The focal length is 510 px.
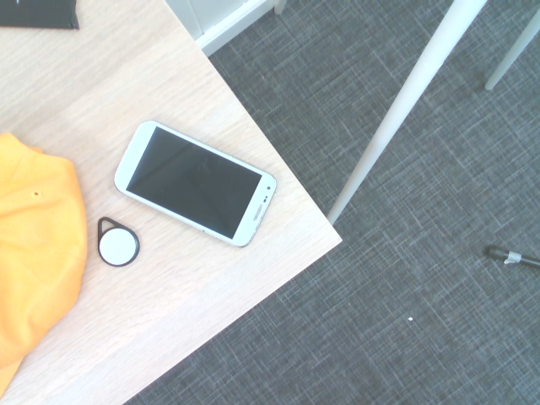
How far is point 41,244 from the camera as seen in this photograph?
0.42 meters

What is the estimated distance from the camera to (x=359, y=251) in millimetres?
1220

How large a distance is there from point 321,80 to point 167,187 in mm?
900

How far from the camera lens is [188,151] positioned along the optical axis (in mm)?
446

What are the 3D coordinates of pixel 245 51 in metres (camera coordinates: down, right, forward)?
(-0.367, -0.065, 1.281)

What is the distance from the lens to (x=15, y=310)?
0.41 metres

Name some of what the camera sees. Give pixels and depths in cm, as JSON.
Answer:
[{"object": "round key fob", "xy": [117, 245], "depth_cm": 44.6}, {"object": "white phone", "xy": [194, 184], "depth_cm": 44.4}, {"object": "stand leg", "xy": [404, 110], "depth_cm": 58.0}]

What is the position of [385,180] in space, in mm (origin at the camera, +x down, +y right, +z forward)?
(-42, 274, 1229)

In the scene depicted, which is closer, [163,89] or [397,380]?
[163,89]

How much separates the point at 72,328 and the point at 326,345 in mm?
854

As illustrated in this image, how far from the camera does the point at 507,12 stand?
49.17 inches

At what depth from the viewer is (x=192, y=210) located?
0.44 meters

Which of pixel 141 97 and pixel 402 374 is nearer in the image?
pixel 141 97

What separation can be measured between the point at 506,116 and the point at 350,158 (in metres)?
0.38

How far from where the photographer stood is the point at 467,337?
3.962 feet

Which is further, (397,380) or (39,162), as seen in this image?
(397,380)

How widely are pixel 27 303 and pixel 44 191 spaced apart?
9.1cm

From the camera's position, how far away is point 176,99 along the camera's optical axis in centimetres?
44.9
